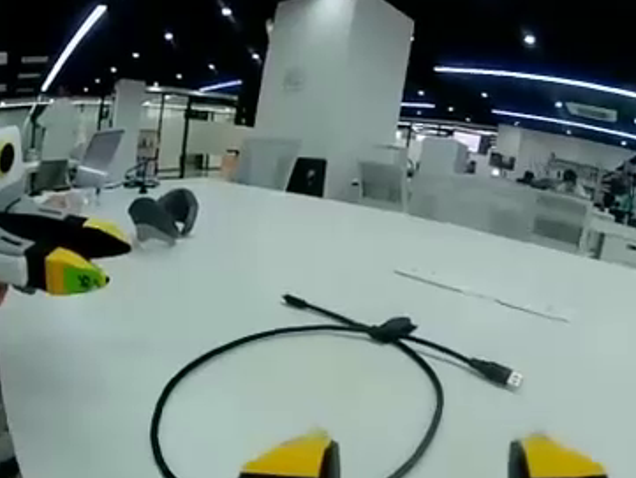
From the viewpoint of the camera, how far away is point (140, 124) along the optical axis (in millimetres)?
7356

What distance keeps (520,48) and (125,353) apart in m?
5.453

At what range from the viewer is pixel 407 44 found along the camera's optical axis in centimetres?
367.6

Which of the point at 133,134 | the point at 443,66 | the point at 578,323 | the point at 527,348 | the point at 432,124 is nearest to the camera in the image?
the point at 527,348

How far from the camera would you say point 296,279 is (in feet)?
1.905

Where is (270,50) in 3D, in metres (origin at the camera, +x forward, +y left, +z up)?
(3.608, 0.615, 1.987)

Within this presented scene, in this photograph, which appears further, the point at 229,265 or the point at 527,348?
the point at 229,265

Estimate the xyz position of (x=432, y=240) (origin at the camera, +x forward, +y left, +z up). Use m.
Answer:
(0.958, -0.304, -0.004)

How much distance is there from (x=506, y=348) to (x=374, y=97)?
3.520 meters

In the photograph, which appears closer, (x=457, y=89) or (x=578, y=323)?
(x=578, y=323)

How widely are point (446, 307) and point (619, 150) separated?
23.262ft

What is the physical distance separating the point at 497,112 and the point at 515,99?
1.335 ft

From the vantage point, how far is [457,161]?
2657 mm

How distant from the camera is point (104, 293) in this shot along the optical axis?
46.1cm

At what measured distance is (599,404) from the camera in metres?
0.251

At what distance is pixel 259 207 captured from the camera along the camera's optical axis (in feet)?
4.187

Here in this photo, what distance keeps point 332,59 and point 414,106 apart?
3500 mm

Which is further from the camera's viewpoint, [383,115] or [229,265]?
[383,115]

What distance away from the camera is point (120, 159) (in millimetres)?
7008

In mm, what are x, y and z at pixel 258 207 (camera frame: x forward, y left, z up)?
(1273, 210, 109)

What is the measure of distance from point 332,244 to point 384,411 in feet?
1.873

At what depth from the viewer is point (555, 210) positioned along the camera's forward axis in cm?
196.9

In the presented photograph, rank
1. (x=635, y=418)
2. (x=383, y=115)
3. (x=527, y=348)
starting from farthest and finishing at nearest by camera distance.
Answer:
(x=383, y=115), (x=527, y=348), (x=635, y=418)
